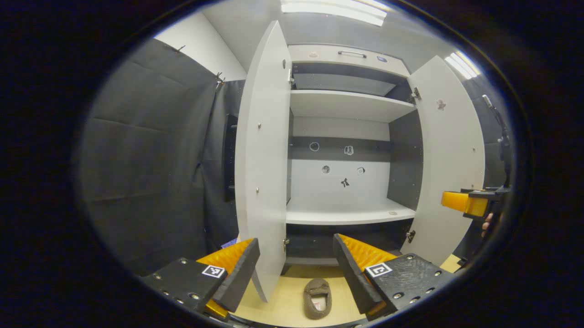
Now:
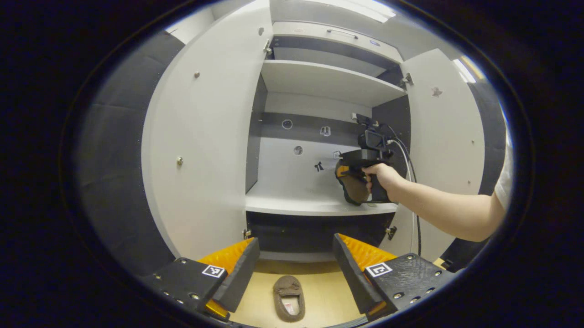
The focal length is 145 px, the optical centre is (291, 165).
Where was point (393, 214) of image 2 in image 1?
[412, 219]
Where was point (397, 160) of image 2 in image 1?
[413, 172]
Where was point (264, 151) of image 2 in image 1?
[296, 172]
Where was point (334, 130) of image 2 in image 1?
[356, 149]
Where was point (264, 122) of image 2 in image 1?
[294, 146]
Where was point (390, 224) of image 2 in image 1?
[410, 229]
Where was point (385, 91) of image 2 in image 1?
[397, 108]
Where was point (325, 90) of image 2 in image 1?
[345, 112]
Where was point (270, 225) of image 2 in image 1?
[303, 236]
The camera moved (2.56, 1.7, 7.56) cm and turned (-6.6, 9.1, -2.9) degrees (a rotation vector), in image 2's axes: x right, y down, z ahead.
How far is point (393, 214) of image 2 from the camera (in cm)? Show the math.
Same point in image 1: (412, 219)
Lens distortion: too large to triangulate
Estimated depth ≈ 35.4 cm
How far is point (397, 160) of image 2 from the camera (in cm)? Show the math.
Same point in image 1: (413, 172)
Lens distortion: too large to triangulate
Estimated depth ≈ 38.9 cm
